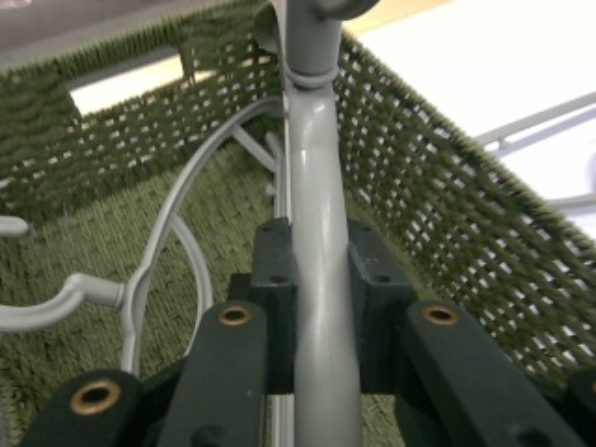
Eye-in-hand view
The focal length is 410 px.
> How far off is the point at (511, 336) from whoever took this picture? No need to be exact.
248 millimetres
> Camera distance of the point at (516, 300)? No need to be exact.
229 millimetres
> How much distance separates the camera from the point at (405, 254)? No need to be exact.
304 millimetres
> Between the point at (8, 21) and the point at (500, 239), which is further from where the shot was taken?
the point at (8, 21)
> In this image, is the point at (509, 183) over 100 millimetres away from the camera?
yes
